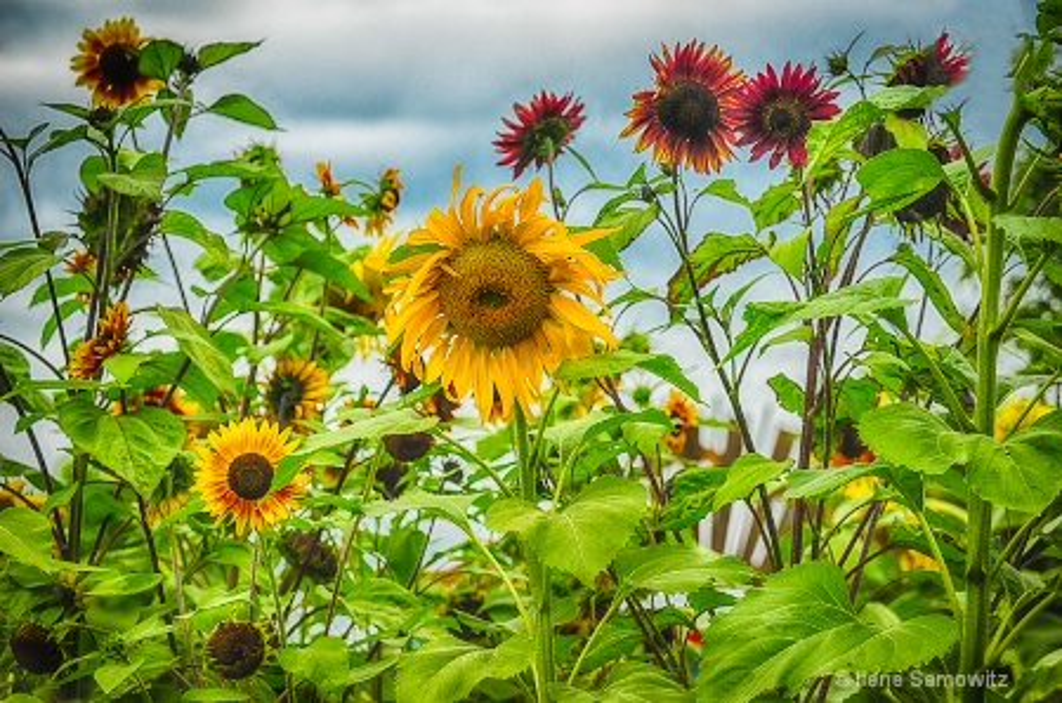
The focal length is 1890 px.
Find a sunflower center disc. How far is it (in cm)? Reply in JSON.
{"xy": [496, 293], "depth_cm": 174.4}
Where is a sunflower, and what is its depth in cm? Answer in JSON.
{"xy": [496, 298], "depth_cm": 174.9}
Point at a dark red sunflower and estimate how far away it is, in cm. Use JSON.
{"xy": [687, 109], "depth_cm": 209.0}
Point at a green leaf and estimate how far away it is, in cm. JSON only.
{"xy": [577, 524], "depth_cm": 162.1}
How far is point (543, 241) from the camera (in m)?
1.72
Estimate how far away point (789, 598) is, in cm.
167.5
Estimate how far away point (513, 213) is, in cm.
172.3
